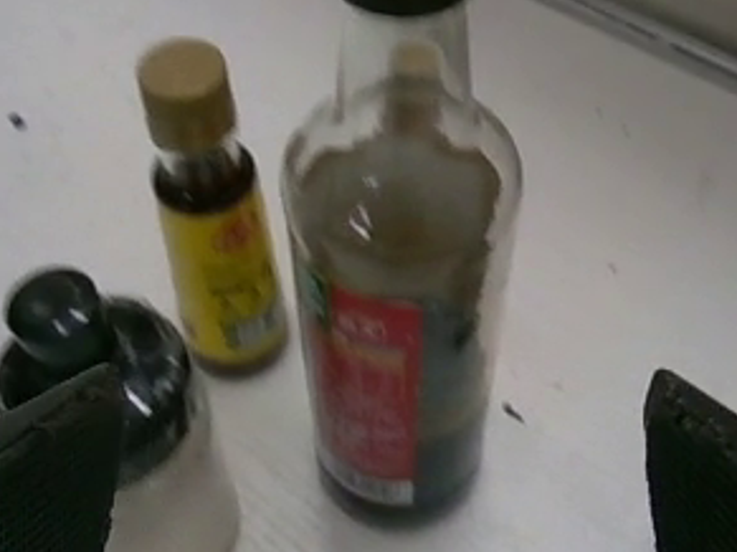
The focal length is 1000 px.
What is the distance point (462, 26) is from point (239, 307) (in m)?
0.193

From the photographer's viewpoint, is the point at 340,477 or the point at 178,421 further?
the point at 340,477

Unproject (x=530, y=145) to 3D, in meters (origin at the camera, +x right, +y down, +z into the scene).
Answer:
(0.082, -0.066, 0.500)

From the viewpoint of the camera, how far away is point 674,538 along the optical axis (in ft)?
0.423

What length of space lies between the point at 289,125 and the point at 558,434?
0.701 feet

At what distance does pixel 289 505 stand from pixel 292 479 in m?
0.011

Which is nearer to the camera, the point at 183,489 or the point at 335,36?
the point at 183,489

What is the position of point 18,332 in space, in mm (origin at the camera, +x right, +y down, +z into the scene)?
(-93, 15, 269)

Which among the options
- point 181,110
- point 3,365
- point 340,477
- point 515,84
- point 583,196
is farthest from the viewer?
point 515,84

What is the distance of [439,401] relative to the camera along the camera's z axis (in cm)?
30.4

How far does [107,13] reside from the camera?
0.566m

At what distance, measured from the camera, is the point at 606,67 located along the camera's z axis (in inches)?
21.08

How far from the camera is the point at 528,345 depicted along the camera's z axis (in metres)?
0.428

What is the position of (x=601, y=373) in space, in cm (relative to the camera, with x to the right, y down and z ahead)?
(10.0, 4.2, 41.9)

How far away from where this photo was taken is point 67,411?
0.128 m

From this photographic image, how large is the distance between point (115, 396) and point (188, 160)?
0.624ft

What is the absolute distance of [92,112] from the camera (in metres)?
0.518

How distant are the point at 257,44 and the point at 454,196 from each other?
13.11 inches

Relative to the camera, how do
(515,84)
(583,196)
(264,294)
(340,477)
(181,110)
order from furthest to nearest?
(515,84), (583,196), (264,294), (340,477), (181,110)

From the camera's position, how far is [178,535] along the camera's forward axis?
334 millimetres

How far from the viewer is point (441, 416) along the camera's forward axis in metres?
0.313

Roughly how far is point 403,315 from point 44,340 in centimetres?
9.6

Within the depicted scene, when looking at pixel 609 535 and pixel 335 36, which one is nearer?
pixel 609 535
